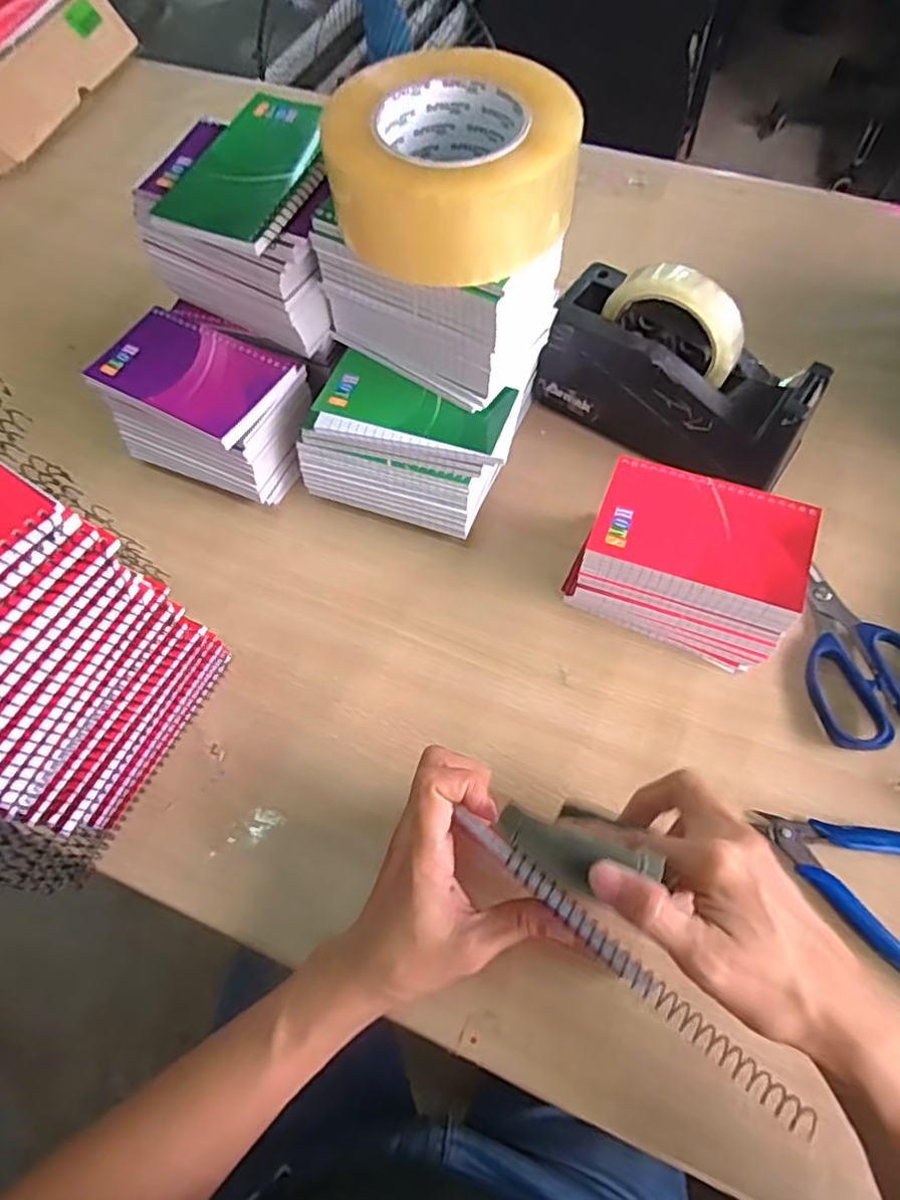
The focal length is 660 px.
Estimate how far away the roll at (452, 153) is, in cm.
35.6
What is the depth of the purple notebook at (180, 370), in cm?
46.8
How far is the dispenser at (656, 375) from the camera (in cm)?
48.6
